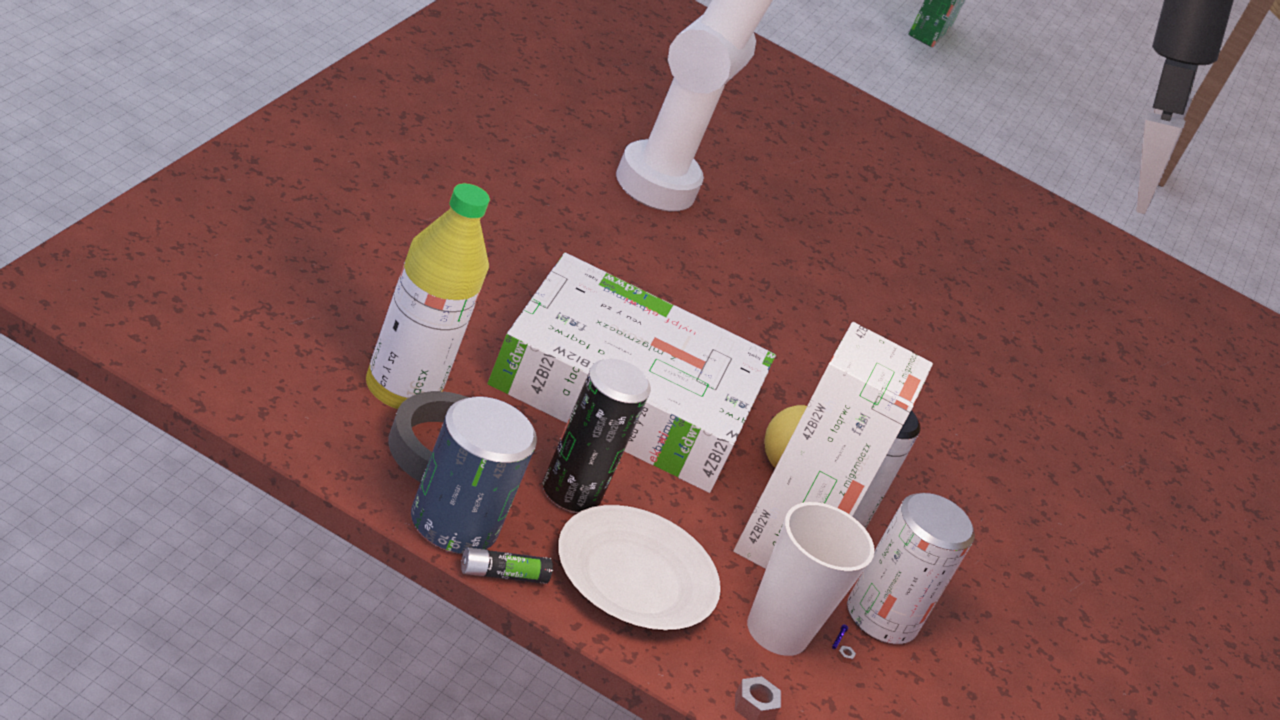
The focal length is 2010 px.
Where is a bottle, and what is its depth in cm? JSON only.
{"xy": [432, 302], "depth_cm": 165.8}
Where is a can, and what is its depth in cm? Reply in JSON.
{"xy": [473, 474], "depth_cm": 155.5}
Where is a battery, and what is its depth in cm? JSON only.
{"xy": [506, 565], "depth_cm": 159.2}
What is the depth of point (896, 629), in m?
1.690
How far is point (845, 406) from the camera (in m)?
1.622
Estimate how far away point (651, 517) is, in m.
1.699
